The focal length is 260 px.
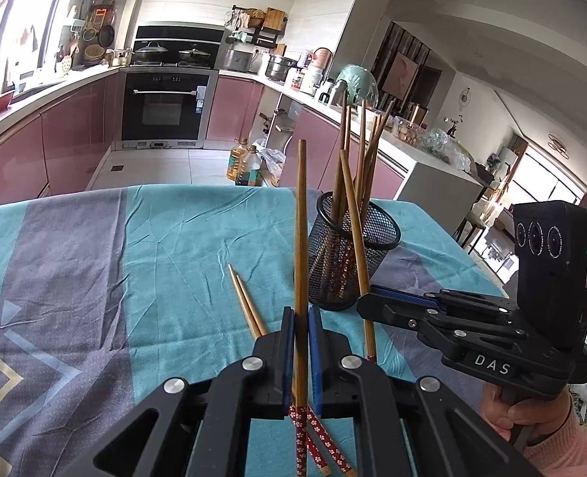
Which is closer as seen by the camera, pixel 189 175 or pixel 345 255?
pixel 345 255

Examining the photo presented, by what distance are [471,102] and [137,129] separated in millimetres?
5387

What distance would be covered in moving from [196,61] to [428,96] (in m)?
3.61

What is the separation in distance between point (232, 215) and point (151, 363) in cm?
22.1

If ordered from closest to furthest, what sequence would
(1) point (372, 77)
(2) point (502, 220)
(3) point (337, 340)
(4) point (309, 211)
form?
(3) point (337, 340)
(4) point (309, 211)
(1) point (372, 77)
(2) point (502, 220)

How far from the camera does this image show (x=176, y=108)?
6.069 ft

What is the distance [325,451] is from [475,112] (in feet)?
18.90

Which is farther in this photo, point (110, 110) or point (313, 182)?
point (110, 110)

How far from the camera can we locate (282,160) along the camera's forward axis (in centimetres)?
163.2

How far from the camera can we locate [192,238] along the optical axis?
0.928 ft

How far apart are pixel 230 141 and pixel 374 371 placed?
8.262 feet

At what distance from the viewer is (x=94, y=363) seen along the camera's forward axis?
136 millimetres

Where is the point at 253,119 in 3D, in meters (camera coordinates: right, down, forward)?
(-0.354, -1.043, 2.035)

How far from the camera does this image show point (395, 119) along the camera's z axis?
95.9 centimetres

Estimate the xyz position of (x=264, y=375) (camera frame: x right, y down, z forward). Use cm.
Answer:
(-1.0, 4.4, 7.4)

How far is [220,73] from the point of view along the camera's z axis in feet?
5.90

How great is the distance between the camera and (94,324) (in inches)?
6.36

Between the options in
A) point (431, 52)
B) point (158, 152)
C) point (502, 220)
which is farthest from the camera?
point (502, 220)

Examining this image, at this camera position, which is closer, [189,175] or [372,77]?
[372,77]

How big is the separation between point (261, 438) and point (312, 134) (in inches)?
49.79

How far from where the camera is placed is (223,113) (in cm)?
207.8

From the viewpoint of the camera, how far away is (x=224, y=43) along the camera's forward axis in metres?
1.91

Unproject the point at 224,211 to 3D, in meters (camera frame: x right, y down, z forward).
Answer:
(-0.094, -0.037, 0.338)
